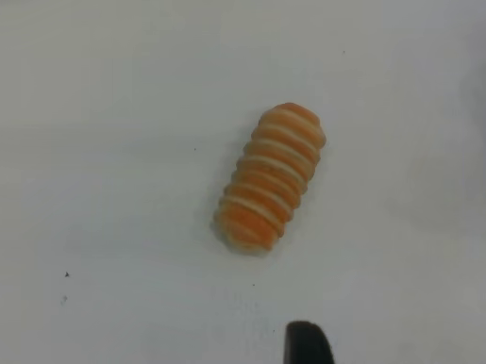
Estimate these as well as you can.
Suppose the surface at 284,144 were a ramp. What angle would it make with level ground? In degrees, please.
8 degrees

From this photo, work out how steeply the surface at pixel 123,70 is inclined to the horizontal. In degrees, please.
0 degrees

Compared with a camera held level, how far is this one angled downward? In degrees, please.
59 degrees

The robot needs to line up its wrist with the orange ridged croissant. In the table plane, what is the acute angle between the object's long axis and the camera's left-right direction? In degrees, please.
68 degrees

